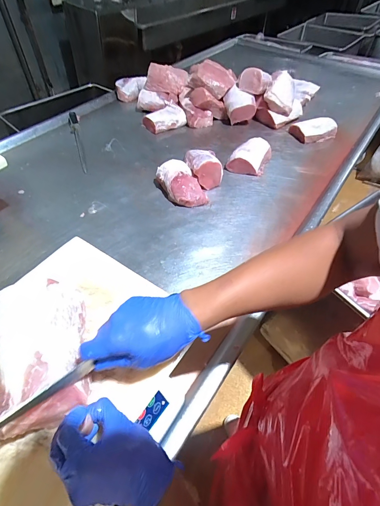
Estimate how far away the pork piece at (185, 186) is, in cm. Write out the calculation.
Edge pixels: (164, 162), (193, 207)
True size: about 17.1 cm
Size in pixels = sqrt((193 - 164)^2 + (207 - 162)^2) = 54 px
Focal length: about 290 px
Depth = focal length * true size / size in pixels = 290 * 17.1 / 54 = 91.8 cm
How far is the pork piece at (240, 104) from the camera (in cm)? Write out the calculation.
Edge pixels: (234, 84), (244, 121)
True size: about 16.7 cm
Size in pixels = sqrt((244 - 234)^2 + (121 - 84)^2) = 38 px
Depth = focal length * true size / size in pixels = 290 * 16.7 / 38 = 127.4 cm
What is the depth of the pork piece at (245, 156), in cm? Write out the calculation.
Edge pixels: (229, 157), (270, 157)
True size: about 14.9 cm
Size in pixels = 270 - 229 = 41 px
Depth = focal length * true size / size in pixels = 290 * 14.9 / 41 = 105.4 cm
